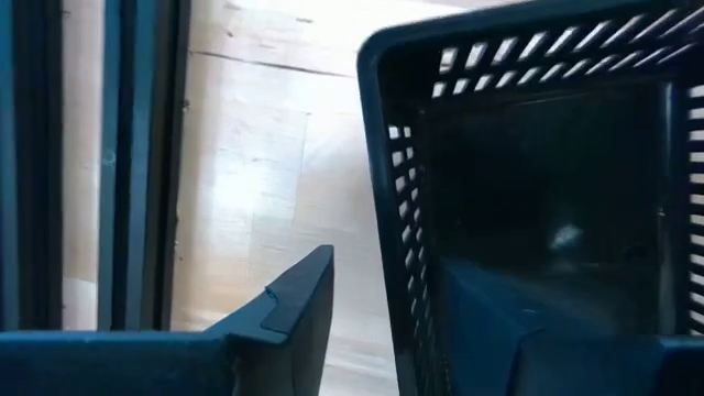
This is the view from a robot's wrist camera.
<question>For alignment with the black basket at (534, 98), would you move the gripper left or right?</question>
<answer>Right for the black basket at (534, 98).</answer>
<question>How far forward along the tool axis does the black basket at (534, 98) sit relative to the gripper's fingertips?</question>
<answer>3.1 centimeters forward.</answer>
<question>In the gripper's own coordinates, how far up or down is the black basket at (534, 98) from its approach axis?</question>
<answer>It's 4.7 centimeters up in the gripper's frame.</answer>
